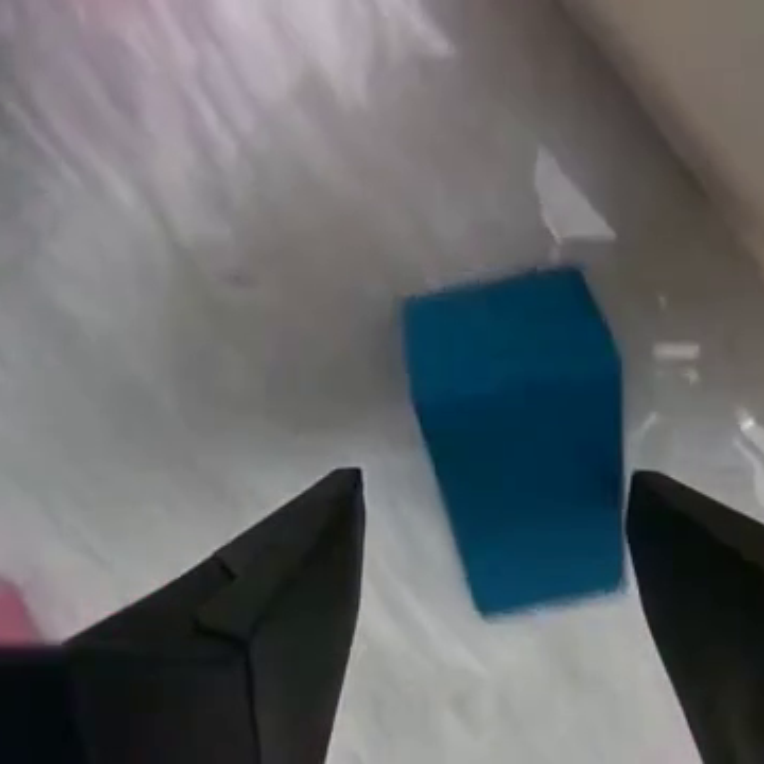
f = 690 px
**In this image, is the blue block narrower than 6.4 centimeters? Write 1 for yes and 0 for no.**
1

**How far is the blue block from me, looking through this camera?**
10.1 centimeters

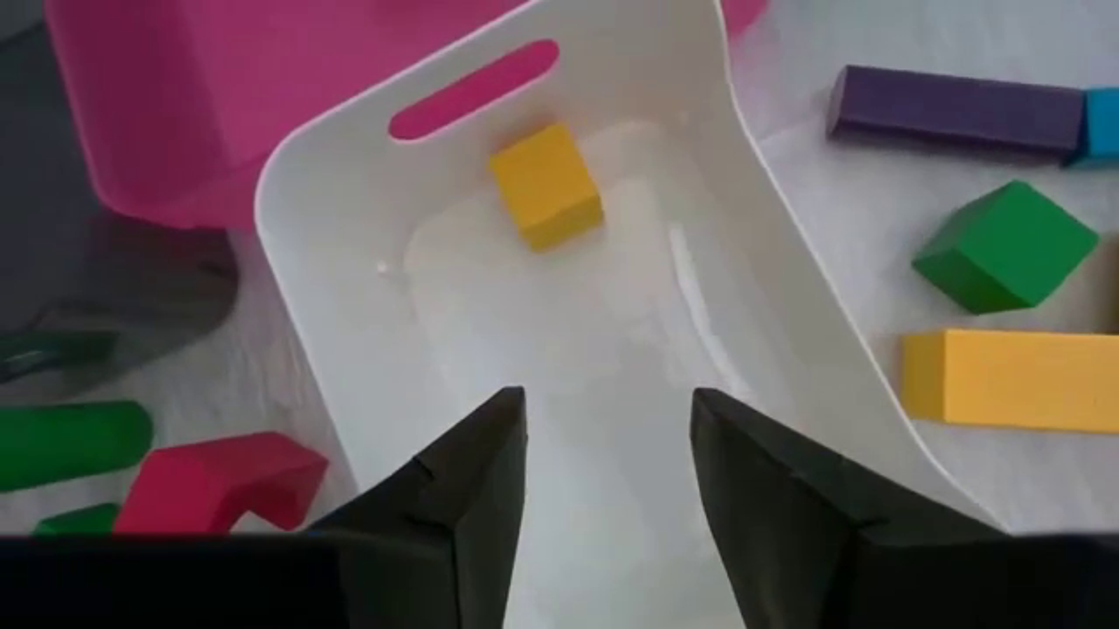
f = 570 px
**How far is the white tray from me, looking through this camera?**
16.5 centimeters

